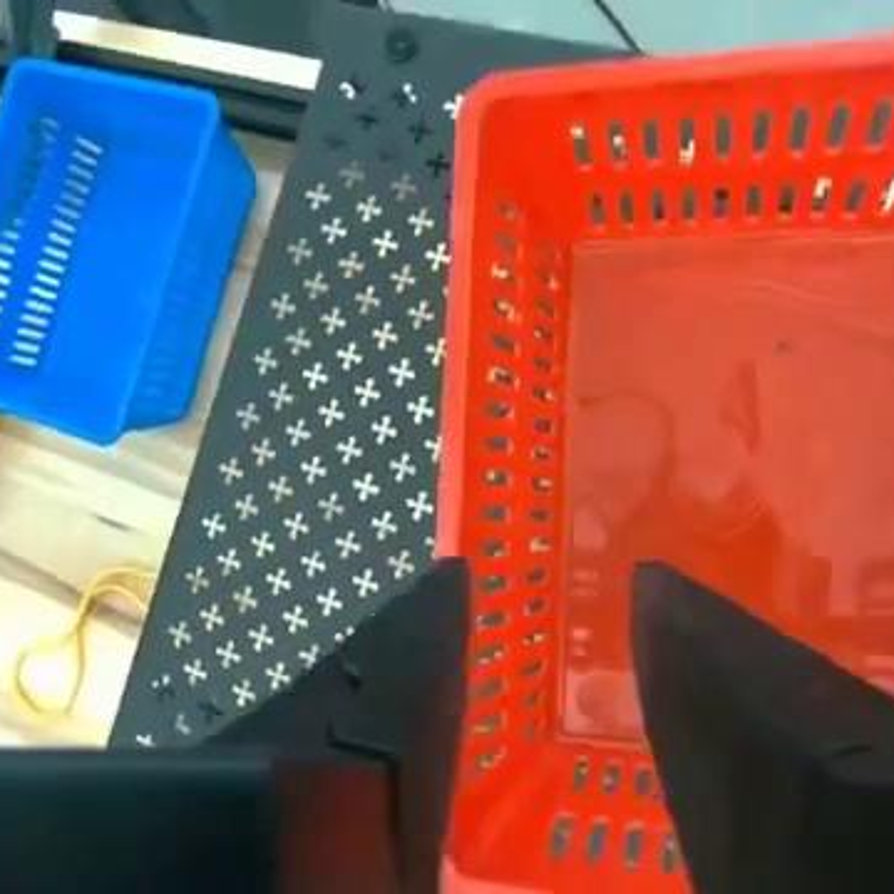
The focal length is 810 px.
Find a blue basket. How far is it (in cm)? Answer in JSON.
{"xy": [115, 182], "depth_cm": 40.2}
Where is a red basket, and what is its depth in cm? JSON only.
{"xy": [800, 376], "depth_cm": 17.4}
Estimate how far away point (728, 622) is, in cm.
8.3
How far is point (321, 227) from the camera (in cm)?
22.2
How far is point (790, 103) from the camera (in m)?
0.135
